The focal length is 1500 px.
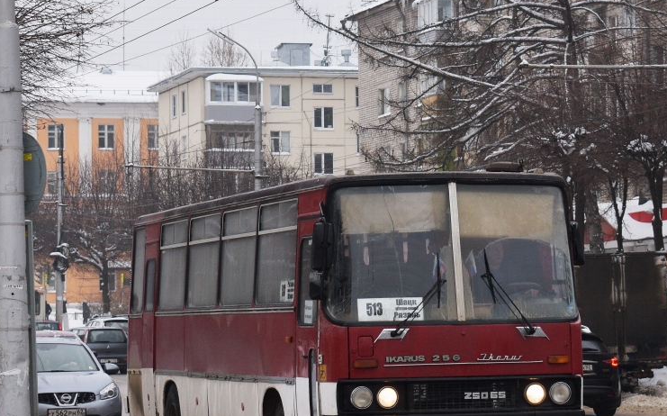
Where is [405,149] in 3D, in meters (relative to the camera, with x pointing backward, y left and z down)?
(-37.57, -1.80, -1.45)

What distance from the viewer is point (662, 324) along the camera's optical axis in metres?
29.4

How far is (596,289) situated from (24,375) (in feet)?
64.5

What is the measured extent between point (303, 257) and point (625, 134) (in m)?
20.9

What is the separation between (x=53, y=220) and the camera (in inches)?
2978

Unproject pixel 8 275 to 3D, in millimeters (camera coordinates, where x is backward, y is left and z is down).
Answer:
(-11258, 2401, 496)

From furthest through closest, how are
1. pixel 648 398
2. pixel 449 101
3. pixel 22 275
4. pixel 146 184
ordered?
pixel 146 184, pixel 449 101, pixel 648 398, pixel 22 275

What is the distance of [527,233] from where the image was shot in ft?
39.6

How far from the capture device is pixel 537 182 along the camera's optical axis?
1228 cm

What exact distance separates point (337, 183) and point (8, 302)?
270 centimetres

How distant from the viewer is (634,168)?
35.1 metres

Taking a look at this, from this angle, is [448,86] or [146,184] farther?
[146,184]

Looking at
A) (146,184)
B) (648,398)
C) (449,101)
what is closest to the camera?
(648,398)

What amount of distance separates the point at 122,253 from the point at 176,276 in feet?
200

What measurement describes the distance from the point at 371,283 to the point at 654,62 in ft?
73.7

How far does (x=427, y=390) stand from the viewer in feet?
37.9

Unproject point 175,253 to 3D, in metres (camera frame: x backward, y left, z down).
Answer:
(-16.53, 1.73, 0.50)

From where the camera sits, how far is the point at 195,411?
1558cm

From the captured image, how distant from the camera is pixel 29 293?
11426 millimetres

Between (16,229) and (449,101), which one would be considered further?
(449,101)

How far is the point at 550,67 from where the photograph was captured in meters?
26.8

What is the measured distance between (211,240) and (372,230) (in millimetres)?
3655

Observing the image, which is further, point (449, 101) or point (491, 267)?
point (449, 101)
